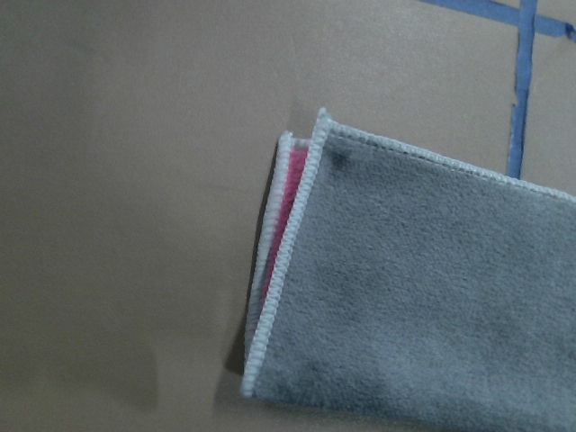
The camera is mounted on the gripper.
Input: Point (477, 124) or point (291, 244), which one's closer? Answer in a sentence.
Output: Point (291, 244) is nearer the lens.
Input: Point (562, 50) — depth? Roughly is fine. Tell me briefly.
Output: Approximately 22cm.
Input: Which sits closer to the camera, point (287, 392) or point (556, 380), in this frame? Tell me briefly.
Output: Closer: point (287, 392)
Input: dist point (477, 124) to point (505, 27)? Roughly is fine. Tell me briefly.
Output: Roughly 6cm.
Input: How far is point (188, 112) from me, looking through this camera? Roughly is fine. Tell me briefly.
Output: 19cm.
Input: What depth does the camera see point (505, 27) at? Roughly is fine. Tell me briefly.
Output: Roughly 22cm from the viewpoint.
